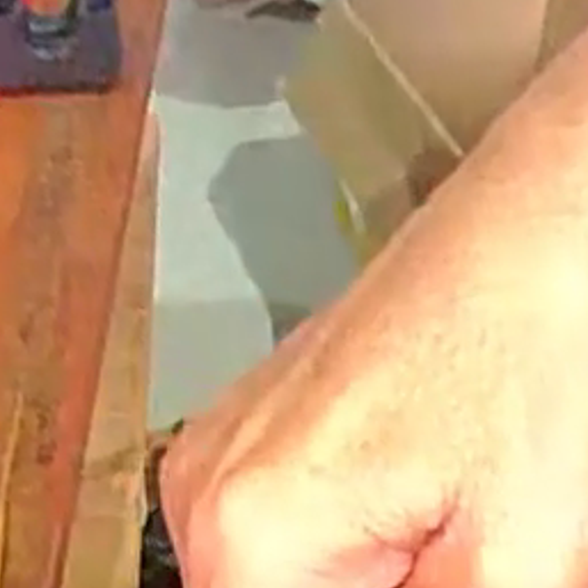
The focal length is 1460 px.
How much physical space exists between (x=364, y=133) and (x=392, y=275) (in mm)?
996

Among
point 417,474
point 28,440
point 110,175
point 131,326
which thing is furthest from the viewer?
point 110,175

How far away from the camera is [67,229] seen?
493 millimetres

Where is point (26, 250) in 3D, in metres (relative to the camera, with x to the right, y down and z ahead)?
(-0.088, -0.014, 0.479)

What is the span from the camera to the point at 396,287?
0.248 m

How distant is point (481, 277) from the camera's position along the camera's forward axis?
9.36 inches

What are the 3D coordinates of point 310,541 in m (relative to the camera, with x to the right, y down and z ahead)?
(0.003, 0.039, 0.230)

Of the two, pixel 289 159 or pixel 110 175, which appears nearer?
pixel 110 175

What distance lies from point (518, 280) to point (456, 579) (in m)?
0.049

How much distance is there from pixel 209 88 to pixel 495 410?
129.8 centimetres

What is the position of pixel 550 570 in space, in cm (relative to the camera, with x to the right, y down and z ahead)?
(4.1, 4.4, 23.3)

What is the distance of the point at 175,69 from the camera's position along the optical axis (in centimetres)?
150.2

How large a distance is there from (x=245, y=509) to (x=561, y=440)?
5.1 cm

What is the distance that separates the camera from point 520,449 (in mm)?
233

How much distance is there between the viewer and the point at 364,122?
1235 millimetres

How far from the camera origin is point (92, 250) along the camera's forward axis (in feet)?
1.606

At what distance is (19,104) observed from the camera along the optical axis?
21.45 inches

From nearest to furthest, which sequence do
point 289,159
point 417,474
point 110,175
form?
point 417,474, point 110,175, point 289,159

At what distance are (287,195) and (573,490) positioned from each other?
45.76 inches

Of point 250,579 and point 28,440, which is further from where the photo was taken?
point 28,440

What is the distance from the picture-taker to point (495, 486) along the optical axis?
0.231 metres

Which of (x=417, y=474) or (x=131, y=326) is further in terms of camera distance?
(x=131, y=326)

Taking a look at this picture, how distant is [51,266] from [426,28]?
807mm
